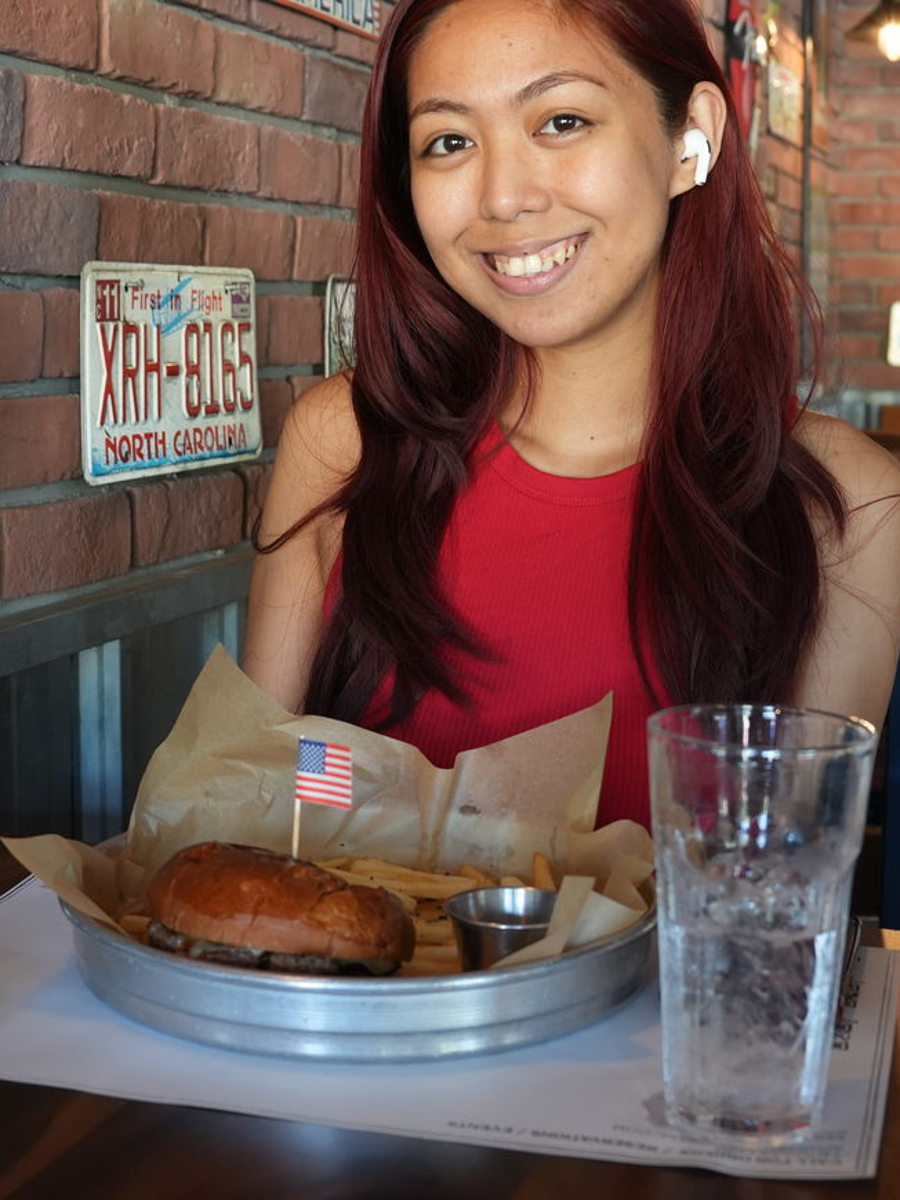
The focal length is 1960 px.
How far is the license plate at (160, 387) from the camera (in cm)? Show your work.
Edges: (170, 264), (170, 473)
Real size ≈ 15.8 cm
Apparent size = 473 - 264 = 209 px
Depth = focal length * real size / apparent size = 1960 * 15.8 / 209 = 148.2 cm
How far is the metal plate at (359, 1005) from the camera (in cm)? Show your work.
Edges: (76, 968), (656, 972)
Real size ≈ 25.7 cm
Apparent size = sqrt((656 - 76)^2 + (972 - 968)^2) = 580 px
Depth = focal length * real size / apparent size = 1960 * 25.7 / 580 = 86.8 cm
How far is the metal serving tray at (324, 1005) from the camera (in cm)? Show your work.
Edges: (78, 964), (657, 972)
Real size ≈ 25.6 cm
Apparent size = sqrt((657 - 78)^2 + (972 - 964)^2) = 579 px
Depth = focal length * real size / apparent size = 1960 * 25.6 / 579 = 86.7 cm
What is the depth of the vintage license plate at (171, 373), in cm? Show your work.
Edges: (170, 264), (170, 473)
Real size ≈ 15.7 cm
Apparent size = 473 - 264 = 209 px
Depth = focal length * real size / apparent size = 1960 * 15.7 / 209 = 147.2 cm
